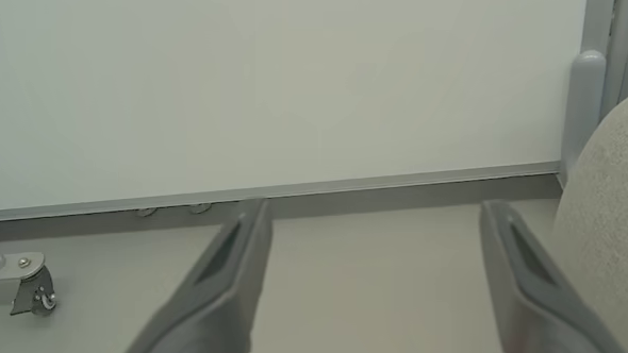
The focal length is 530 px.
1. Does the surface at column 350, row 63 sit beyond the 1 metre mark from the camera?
no
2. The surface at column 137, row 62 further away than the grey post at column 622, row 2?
yes
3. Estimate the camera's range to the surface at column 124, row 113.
0.703 metres
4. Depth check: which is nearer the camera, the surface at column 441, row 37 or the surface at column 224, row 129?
the surface at column 441, row 37
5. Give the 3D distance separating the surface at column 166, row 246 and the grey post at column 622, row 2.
0.693 metres
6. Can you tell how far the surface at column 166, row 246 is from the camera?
0.815 metres
